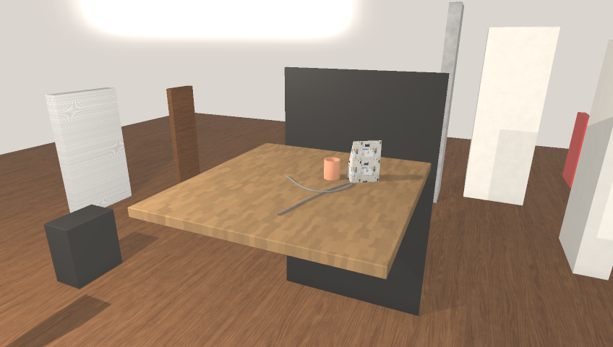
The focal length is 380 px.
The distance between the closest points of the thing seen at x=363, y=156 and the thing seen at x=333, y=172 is 24 mm.
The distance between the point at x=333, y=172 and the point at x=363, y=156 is 109 mm.
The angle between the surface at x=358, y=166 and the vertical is 0 degrees.
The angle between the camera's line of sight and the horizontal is 19 degrees.
